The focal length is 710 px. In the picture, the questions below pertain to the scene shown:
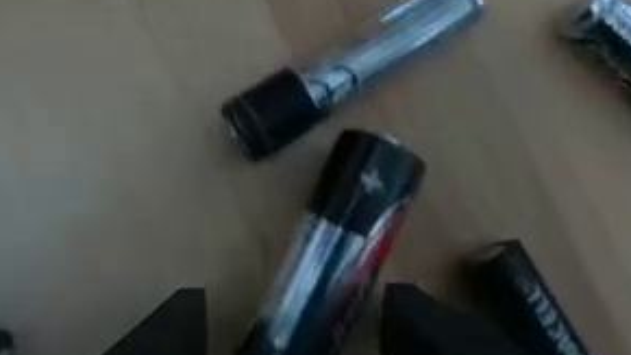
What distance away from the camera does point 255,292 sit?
0.363ft

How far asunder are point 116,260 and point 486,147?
6.2 centimetres

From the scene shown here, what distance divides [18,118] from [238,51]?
0.037m

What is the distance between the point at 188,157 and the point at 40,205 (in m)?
0.025

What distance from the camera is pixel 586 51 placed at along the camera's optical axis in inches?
4.82

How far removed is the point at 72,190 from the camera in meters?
0.107

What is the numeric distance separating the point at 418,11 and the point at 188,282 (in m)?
0.055

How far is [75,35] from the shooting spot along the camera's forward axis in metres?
0.109

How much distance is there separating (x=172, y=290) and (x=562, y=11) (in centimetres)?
7.8

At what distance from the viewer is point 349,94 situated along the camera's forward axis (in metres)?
0.111

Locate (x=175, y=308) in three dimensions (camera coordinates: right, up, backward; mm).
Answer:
(-19, -17, -92)

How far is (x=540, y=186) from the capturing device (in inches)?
4.72

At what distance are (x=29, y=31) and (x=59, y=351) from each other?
5.1cm

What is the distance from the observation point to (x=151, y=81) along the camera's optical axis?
0.364 feet

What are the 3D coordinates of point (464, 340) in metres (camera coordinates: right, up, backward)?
(0.017, -0.019, -0.085)

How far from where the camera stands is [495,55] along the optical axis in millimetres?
121

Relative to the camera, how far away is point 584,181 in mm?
121

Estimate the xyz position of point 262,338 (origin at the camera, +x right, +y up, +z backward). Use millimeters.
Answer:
(-8, -23, -102)
